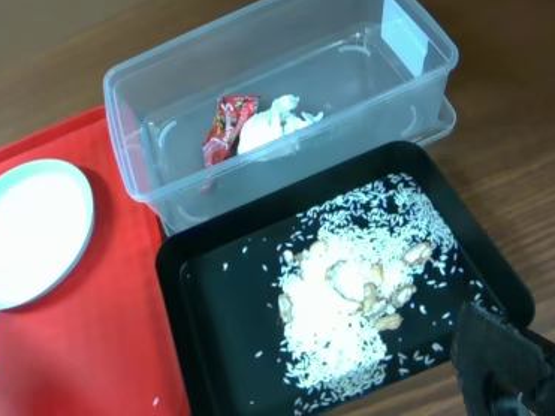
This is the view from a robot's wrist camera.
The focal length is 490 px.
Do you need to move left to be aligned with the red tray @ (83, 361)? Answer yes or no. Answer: yes
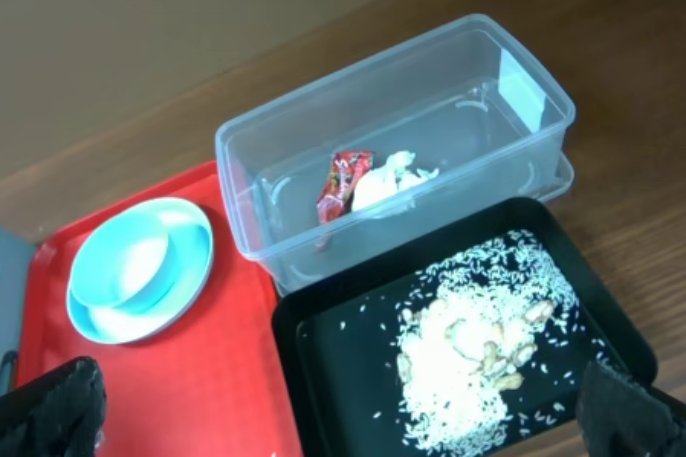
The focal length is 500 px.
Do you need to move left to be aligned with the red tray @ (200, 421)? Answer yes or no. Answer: yes
